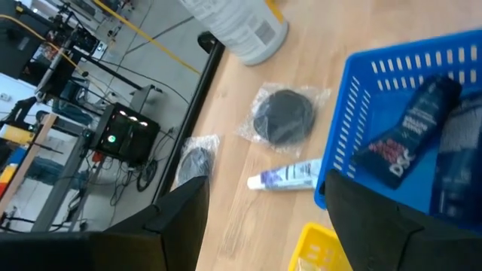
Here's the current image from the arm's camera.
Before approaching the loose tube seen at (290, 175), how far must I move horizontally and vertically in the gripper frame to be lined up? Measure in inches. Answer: Right: 1.7 inches, then down: 3.1 inches.
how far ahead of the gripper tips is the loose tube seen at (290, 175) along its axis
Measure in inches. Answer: 5.8 inches.
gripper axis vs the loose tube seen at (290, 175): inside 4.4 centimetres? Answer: No.
